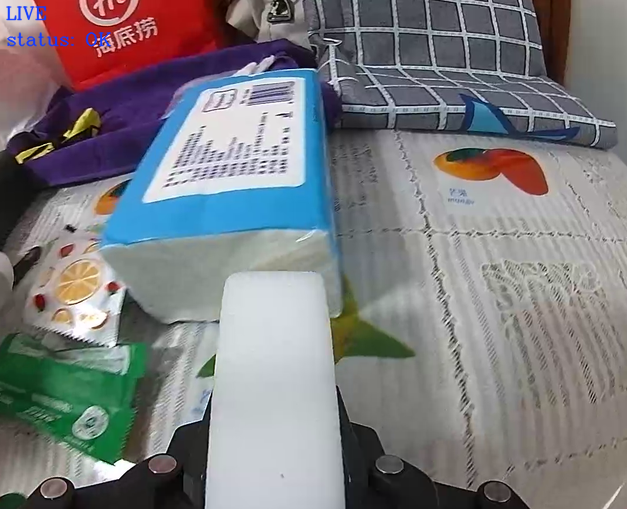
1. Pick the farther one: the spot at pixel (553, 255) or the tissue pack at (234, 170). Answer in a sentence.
For the spot at pixel (553, 255) versus the tissue pack at (234, 170), the deeper object is the spot at pixel (553, 255).
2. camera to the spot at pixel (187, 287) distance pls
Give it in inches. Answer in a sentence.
Relative to the camera, the spot at pixel (187, 287) sits at a depth of 5.4 inches.
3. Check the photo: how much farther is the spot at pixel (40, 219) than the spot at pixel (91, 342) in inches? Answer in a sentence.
The offset in depth of the spot at pixel (40, 219) relative to the spot at pixel (91, 342) is 4.4 inches.
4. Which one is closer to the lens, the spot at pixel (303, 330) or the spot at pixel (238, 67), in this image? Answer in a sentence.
Between the spot at pixel (238, 67) and the spot at pixel (303, 330), the nearer to the camera turns out to be the spot at pixel (303, 330).
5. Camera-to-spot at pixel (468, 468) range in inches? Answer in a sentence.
From the viewpoint of this photo, the spot at pixel (468, 468) is 4.1 inches away.
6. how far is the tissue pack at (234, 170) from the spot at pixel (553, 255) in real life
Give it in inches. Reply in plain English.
Straight-line distance, the spot at pixel (553, 255) to the tissue pack at (234, 170): 6.6 inches.
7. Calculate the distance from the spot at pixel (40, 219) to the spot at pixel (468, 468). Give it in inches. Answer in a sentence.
The spot at pixel (40, 219) and the spot at pixel (468, 468) are 13.5 inches apart.
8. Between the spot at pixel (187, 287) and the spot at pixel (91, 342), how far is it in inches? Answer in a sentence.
The spot at pixel (91, 342) and the spot at pixel (187, 287) are 2.2 inches apart.
